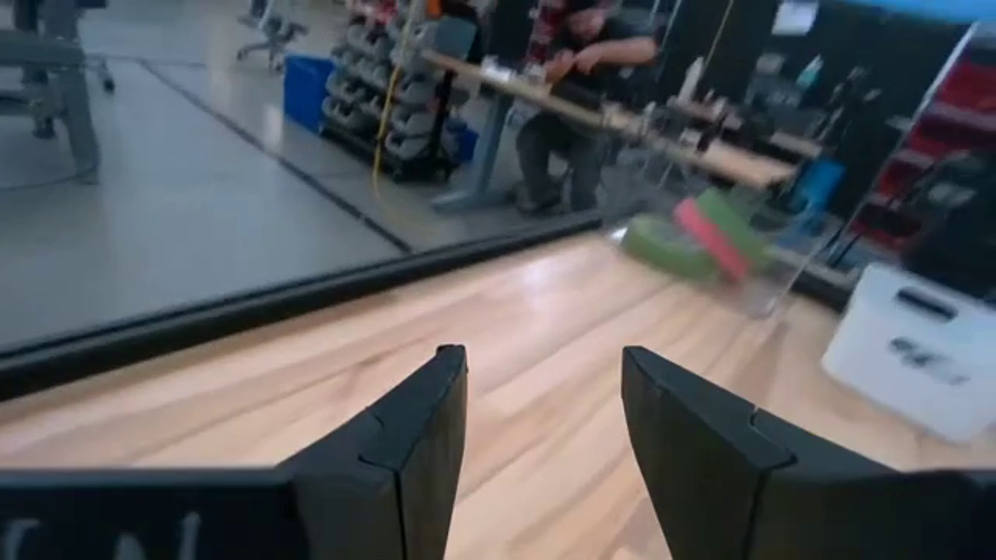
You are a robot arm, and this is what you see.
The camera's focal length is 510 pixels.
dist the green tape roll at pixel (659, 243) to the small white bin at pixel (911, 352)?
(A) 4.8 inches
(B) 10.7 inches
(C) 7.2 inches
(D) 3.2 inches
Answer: B
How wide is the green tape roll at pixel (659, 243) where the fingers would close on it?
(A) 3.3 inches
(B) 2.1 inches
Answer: B
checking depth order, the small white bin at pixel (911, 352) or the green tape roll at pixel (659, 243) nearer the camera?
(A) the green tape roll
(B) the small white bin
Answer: B
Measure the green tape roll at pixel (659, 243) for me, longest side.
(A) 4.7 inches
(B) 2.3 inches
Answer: A
